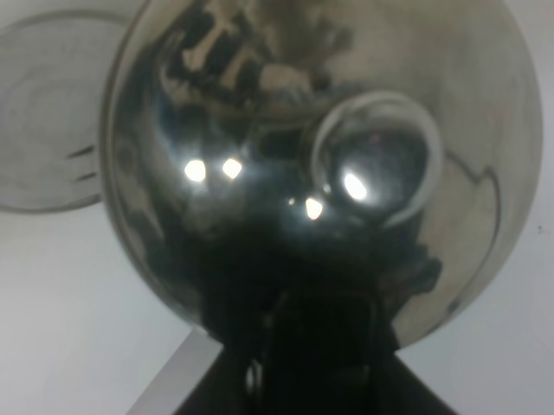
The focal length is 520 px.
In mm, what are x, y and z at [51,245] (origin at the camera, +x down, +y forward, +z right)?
(16, 245, -104)

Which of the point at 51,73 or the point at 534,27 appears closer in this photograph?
the point at 51,73

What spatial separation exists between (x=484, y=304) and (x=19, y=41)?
0.272 meters

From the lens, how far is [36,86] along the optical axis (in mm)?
179

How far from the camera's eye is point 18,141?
192 millimetres

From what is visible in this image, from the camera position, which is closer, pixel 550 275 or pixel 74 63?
pixel 74 63

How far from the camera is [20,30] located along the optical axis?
0.164 m

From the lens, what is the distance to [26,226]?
227 millimetres

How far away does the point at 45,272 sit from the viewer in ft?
0.844

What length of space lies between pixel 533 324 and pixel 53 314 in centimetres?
26.9

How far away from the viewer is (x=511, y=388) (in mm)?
303

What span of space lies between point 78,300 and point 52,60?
0.151m

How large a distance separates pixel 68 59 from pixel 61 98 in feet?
0.052

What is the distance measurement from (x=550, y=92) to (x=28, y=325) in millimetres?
311

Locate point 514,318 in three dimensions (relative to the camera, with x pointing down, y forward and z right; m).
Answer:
(0.063, 0.307, 0.140)

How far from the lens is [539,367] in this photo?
30.1 centimetres

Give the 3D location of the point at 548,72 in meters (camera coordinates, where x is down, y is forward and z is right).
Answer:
(-0.078, 0.295, 0.153)

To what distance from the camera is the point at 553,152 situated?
296mm

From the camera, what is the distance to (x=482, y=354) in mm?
309
